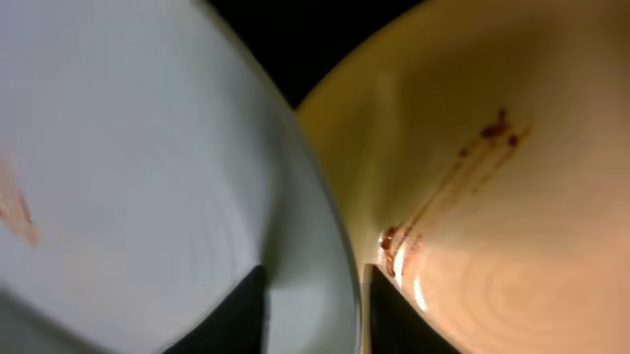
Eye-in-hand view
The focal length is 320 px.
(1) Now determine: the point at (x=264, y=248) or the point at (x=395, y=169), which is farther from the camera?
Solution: point at (x=264, y=248)
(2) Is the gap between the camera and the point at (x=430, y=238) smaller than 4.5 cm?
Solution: nope
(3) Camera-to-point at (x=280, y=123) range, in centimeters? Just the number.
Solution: 8.3
